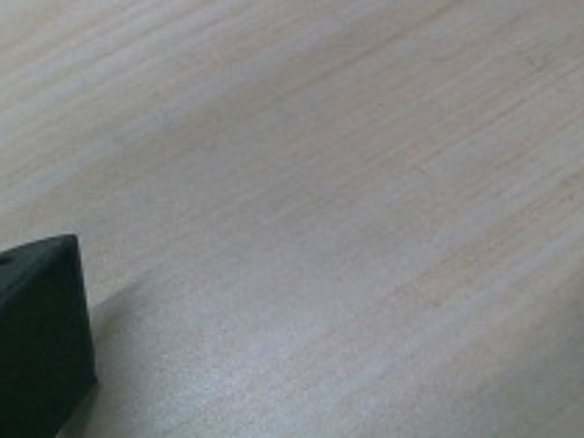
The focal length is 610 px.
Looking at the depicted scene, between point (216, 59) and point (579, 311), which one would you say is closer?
point (579, 311)

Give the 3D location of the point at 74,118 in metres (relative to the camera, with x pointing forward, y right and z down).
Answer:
(0.139, -0.049, -0.023)

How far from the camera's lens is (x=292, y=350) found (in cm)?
11.2

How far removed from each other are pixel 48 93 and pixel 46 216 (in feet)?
0.106

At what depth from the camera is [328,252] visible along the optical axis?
120 mm

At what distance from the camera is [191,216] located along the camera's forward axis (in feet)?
0.412

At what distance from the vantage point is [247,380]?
11.0 cm

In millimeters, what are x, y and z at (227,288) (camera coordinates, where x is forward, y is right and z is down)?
(118, -12, 13)

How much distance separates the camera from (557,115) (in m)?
0.132

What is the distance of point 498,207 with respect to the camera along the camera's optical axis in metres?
0.122

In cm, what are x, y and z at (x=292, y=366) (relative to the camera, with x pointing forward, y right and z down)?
(11.0, 0.0, 2.7)

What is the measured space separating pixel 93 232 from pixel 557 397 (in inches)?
3.71

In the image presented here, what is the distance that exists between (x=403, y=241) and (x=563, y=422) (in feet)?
0.142

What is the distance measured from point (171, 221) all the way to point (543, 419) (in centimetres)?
8.0

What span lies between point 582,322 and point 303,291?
0.053 m

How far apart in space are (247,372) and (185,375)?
0.011 meters

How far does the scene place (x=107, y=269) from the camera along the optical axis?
0.122 m

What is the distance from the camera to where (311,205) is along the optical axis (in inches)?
4.92

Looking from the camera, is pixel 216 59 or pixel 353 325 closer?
pixel 353 325

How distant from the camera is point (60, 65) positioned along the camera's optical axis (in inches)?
5.74

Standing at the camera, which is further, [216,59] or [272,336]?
[216,59]
